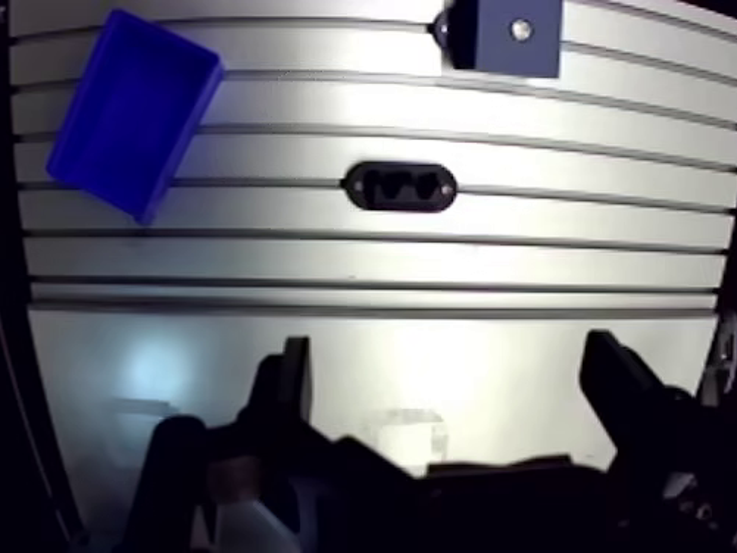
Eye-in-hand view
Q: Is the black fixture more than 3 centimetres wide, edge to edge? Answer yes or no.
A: yes
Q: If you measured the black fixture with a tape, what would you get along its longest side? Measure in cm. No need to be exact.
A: About 11 centimetres, I think.
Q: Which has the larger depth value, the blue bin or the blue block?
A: The blue bin, by depth.
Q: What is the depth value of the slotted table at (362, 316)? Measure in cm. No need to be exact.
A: Maybe 56 centimetres.
